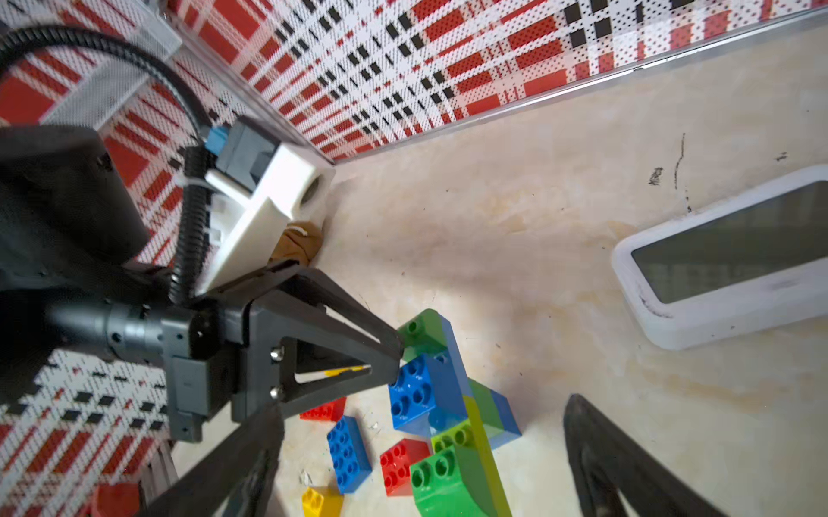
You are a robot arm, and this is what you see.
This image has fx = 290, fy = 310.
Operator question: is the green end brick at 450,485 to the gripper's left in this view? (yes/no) No
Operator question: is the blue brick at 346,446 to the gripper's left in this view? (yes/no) Yes
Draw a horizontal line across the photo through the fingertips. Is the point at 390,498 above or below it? Below
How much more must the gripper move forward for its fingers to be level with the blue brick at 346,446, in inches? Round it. 5 inches
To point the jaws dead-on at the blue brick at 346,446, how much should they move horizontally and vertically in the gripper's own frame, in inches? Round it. 3 inches left / 9 inches down
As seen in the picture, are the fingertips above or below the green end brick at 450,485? Above
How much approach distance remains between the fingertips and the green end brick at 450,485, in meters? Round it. 0.02 meters
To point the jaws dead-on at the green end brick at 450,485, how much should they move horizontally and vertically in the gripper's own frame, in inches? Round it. 1 inch right, 3 inches down
